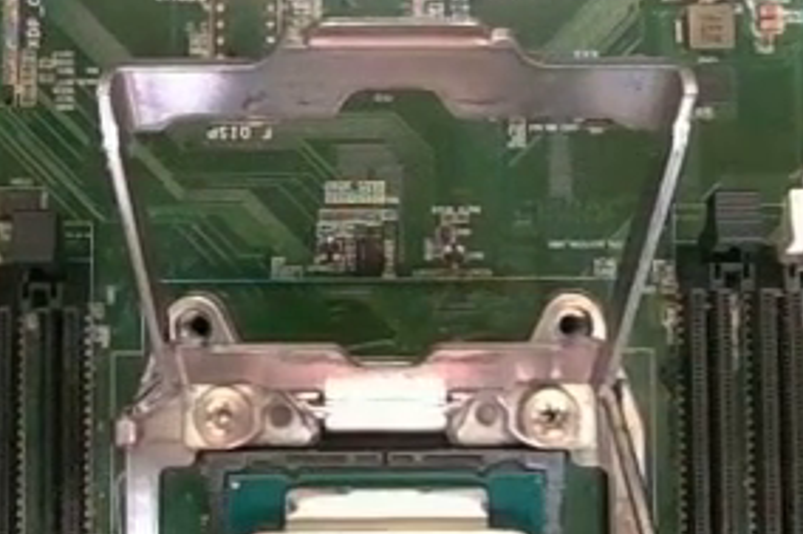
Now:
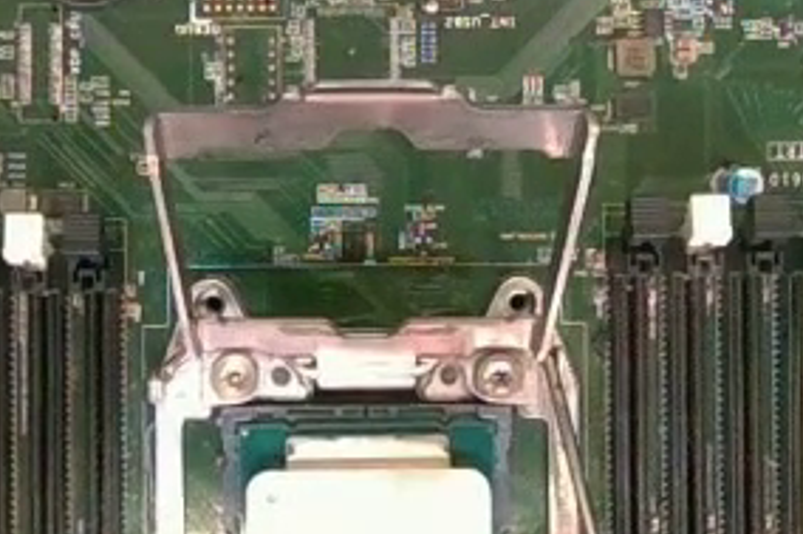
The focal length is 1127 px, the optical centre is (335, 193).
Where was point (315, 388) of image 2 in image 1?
[322, 430]
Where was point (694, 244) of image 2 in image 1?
[793, 251]
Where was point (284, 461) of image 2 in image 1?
[283, 521]
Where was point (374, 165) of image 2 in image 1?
[394, 157]
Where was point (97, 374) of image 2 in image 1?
[55, 412]
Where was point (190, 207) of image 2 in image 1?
[171, 209]
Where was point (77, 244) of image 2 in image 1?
[29, 251]
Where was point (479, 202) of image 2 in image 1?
[522, 202]
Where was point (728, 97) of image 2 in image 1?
out of view
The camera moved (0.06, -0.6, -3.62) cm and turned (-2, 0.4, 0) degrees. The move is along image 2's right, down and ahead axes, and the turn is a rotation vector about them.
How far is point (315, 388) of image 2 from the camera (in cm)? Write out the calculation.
Same point in image 1: (322, 430)
Lens distortion: small
Corrected for the turn = (322, 430) rotated by (2, -0.4, 0) degrees = (314, 389)
Disparity in x = 314 - 315 = -1 px, too small to triangulate
Estimated depth ~ 20.1 cm
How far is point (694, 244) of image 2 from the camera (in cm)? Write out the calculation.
Same point in image 1: (793, 251)
Lens distortion: small
Corrected for the turn = (793, 251) rotated by (2, -0.4, 0) degrees = (783, 212)
Disparity in x = 783 - 694 = 89 px
Pixels from centre = 783 - 335 = 448 px
Depth = (focal length * move right - pixels from centre * move ahead) / disparity = (1127 * 0.06 - 448 * (-3.62)) / 89 = (67.62 - (-1621.76)) / 89 = 1689.38 / 89 = 19.0 cm
